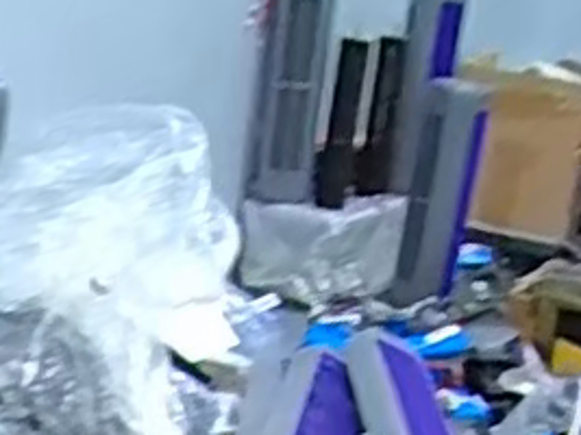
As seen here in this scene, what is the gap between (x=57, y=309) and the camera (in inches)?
34.97

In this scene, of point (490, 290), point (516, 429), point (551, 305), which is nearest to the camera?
point (516, 429)

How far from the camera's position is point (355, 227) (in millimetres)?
1696

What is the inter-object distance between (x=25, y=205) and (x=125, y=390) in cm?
16.9

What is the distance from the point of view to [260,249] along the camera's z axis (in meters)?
1.759

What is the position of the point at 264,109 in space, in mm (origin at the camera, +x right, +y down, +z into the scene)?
(-34, -141, 1720)

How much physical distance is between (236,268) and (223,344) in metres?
0.545

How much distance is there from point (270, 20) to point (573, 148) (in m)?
0.717

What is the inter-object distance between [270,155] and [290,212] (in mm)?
78

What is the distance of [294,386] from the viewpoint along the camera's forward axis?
1.126 meters

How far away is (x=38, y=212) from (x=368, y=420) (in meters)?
0.318

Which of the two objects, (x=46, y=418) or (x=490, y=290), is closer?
(x=46, y=418)

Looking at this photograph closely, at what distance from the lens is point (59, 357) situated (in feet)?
2.808

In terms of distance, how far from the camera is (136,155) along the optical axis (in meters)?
0.905

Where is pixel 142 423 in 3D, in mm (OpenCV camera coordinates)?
(-97, 135, 850)

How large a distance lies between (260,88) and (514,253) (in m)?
0.567

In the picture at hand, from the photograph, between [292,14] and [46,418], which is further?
[292,14]

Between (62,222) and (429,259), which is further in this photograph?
(429,259)

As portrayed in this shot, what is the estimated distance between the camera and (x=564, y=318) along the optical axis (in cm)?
146.1

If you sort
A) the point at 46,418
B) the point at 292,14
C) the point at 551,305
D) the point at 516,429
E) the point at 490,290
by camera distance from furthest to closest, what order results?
the point at 490,290 → the point at 292,14 → the point at 551,305 → the point at 516,429 → the point at 46,418

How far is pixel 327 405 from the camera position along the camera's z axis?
1107mm

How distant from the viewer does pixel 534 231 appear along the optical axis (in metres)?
2.285

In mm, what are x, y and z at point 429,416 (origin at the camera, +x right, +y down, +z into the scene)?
(109, 156, 1036)
